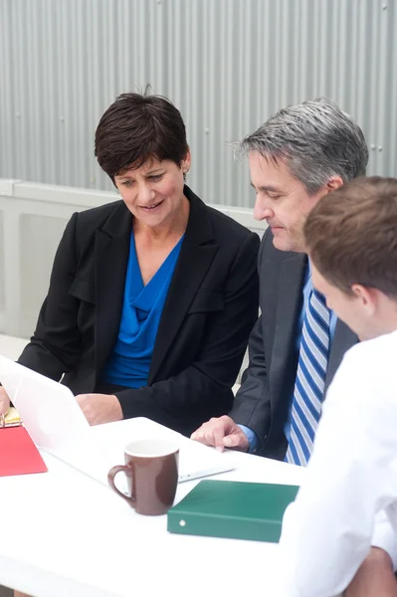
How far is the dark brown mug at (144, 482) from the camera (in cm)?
216.8
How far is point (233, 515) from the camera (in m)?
2.127
